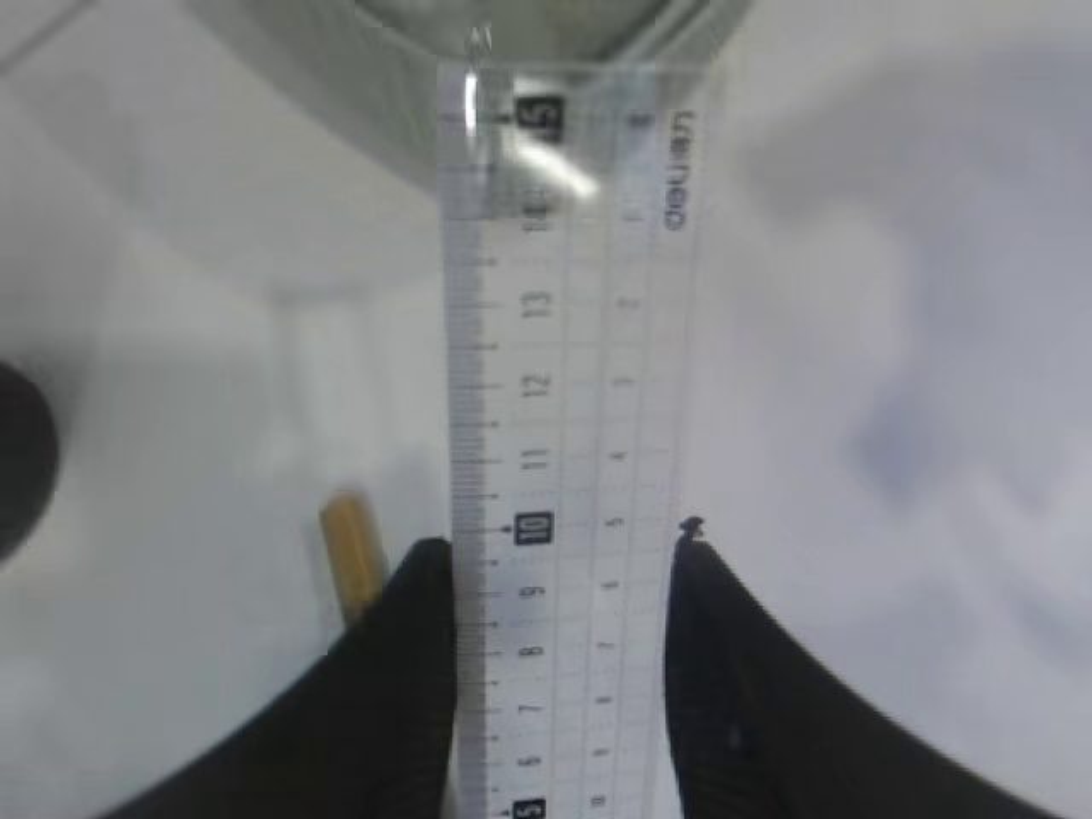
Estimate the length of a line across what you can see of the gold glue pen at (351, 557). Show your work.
True size ≈ 1.7 cm
Edge pixels: (330, 562), (382, 550)
Size in the image = √((382 - 330)² + (562 - 550)²) = 53 px
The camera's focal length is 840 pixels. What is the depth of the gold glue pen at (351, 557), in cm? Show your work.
Distance from the camera = focal length × true size / size in the image = 840 × 1.7 / 53 = 26.9 cm
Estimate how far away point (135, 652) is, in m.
0.264
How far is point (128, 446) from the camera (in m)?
0.283
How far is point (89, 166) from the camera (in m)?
0.314
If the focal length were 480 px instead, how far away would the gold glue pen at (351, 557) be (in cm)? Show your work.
Distance from the camera = focal length × true size / size in the image = 480 × 1.7 / 53 = 15.4 cm
